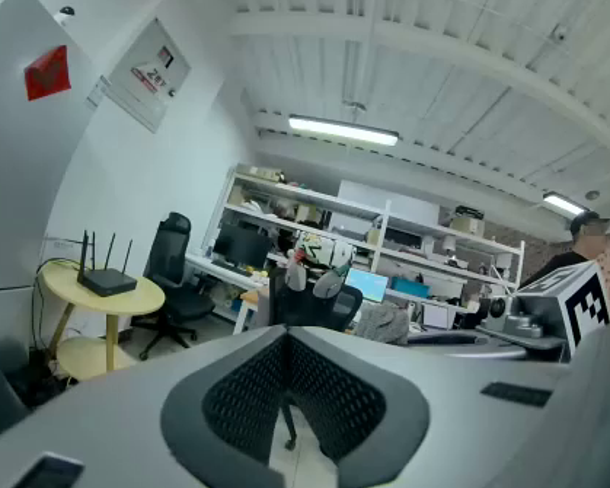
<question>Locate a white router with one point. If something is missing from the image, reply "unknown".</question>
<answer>unknown</answer>
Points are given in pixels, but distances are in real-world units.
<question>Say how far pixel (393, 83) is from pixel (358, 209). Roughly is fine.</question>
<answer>1.4 meters</answer>
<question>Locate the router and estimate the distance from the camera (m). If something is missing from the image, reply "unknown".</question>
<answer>(107, 281), 0.7 meters</answer>
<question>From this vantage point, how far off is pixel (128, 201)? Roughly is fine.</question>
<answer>1.1 meters</answer>
